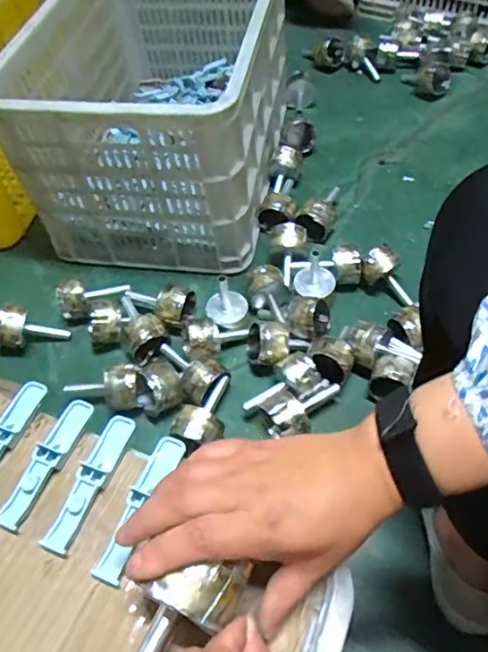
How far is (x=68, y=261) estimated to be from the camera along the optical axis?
924 mm

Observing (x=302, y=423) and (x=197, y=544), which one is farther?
(x=302, y=423)

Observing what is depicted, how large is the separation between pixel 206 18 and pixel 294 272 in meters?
0.601

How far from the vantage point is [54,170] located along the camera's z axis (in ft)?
2.523

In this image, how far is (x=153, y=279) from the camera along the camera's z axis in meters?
0.897

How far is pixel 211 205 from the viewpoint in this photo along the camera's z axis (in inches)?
29.98

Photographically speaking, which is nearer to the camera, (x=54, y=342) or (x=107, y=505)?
(x=107, y=505)

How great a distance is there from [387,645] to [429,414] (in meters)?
0.400

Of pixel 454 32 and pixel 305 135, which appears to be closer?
pixel 305 135

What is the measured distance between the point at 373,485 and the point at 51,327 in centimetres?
65.4

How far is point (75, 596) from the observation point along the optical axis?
34.8cm

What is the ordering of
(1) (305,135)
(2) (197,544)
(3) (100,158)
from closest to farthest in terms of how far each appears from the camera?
(2) (197,544)
(3) (100,158)
(1) (305,135)

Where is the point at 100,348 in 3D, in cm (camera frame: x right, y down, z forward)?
(-21.8, 3.3, 81.1)

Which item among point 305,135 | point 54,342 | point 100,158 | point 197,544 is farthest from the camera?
point 305,135

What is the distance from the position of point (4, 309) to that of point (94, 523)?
511 millimetres

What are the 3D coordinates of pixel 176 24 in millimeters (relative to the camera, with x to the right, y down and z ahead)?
(-139, -623, 1078)

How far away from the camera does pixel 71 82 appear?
0.937 meters

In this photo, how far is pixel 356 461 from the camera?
0.312 metres

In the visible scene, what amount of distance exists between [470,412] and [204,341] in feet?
1.588

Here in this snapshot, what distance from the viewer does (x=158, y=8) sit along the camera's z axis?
41.44 inches

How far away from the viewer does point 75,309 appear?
80.9cm

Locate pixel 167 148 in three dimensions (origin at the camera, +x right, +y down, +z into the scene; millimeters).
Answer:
(-101, -235, 697)

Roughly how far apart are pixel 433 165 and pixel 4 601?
1001 millimetres
